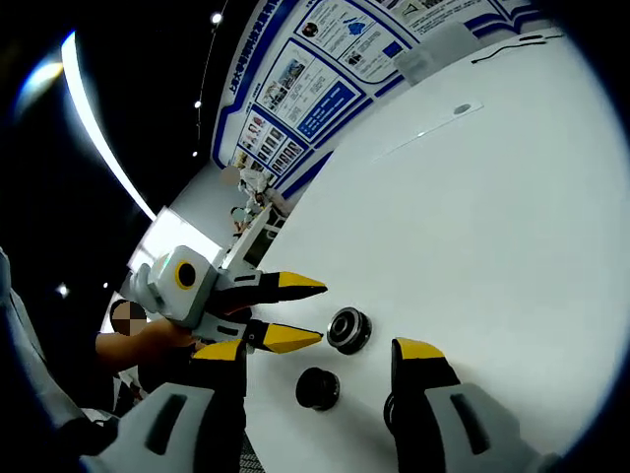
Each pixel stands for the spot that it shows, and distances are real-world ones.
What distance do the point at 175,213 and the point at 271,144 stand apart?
8.339 feet

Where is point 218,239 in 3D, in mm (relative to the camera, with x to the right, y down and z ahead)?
(-2104, -99, 3978)

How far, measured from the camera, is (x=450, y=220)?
0.173 m

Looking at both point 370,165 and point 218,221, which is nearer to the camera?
point 370,165

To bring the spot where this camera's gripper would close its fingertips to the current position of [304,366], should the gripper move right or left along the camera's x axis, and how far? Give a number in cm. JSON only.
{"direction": "left", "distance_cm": 2.1}

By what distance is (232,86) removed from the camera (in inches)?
82.16

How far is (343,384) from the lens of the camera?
0.504 feet

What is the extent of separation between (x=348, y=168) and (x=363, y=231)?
0.337 m

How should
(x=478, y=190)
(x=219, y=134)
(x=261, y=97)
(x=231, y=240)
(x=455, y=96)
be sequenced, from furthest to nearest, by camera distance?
(x=231, y=240), (x=219, y=134), (x=261, y=97), (x=455, y=96), (x=478, y=190)

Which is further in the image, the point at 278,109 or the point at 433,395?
the point at 278,109

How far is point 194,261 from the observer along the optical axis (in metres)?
0.185

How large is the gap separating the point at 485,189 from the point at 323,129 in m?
2.597

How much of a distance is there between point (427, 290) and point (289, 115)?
279.3 cm

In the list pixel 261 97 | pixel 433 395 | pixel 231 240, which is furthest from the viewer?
pixel 231 240

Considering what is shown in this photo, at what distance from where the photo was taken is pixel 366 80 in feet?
5.094

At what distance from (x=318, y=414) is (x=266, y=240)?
2.197 meters

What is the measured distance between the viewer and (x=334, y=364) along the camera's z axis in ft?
0.588

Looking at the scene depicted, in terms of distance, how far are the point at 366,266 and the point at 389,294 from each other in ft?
0.195

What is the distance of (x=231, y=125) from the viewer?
9.267 ft

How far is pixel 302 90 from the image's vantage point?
6.257ft

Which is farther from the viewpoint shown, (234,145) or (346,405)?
(234,145)

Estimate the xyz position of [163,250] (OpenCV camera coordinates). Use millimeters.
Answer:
(-3146, 123, 3369)

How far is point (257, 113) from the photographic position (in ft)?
8.009

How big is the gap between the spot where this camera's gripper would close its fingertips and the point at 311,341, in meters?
0.042

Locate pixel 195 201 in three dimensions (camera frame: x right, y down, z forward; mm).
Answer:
(-2664, -929, 3853)

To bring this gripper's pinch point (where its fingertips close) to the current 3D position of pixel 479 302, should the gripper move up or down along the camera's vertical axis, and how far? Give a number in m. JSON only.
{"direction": "up", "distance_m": 0.023}

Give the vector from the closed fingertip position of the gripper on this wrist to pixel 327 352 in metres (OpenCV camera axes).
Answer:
(0.004, 0.051, 0.072)
